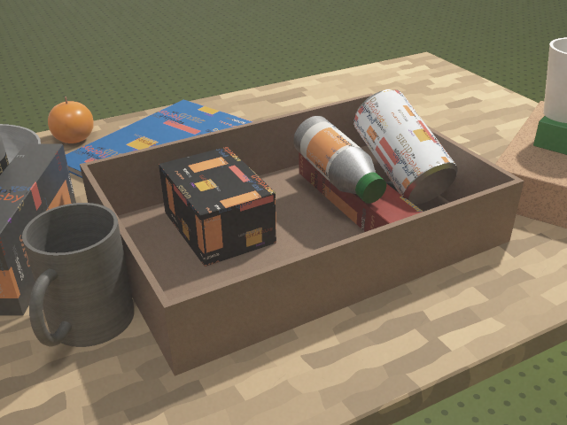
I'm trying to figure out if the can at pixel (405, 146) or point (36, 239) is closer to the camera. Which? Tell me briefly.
That's point (36, 239).
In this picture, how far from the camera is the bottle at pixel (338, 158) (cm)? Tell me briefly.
Depth: 65.4 centimetres.
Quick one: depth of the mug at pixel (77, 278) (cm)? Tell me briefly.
Looks like 50.4 centimetres.
